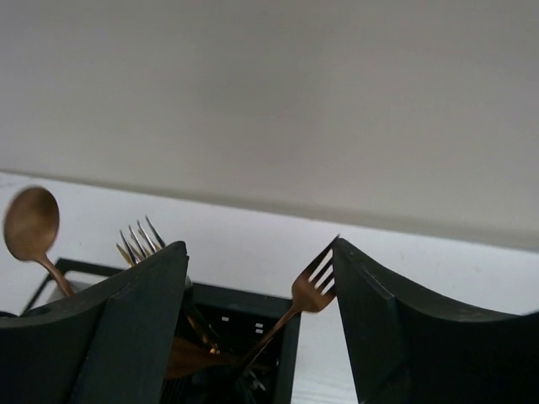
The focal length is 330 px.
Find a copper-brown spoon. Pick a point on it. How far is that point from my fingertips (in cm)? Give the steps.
Where the fingertips would meet: pixel (259, 247), depth ~ 14.9 cm
Copper-brown spoon: pixel (32, 215), depth ~ 22.3 cm
Ahead = object depth - fingertip depth = 22.3 - 14.9 = 7.4 cm
Right of the fingertips ~ -15.6 cm
Down from the fingertips ~ -1.2 cm
Total distance = sqrt(ahead**2 + right**2 + down**2) = sqrt(7.4**2 + (-15.6)**2 + (-1.2)**2) = 17.3 cm
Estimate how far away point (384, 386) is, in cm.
8.3
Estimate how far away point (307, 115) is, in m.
0.33
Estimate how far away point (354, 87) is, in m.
0.30
